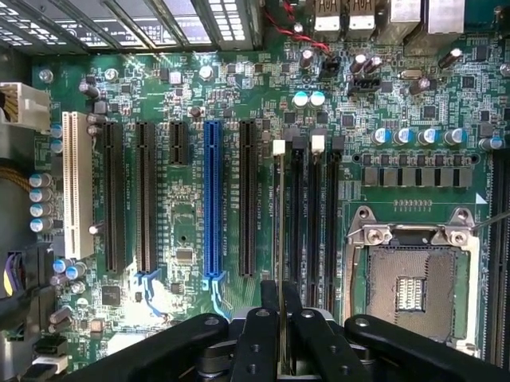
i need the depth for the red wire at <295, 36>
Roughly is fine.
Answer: 165mm
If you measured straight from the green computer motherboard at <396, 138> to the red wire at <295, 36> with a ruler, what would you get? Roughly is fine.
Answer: 79mm
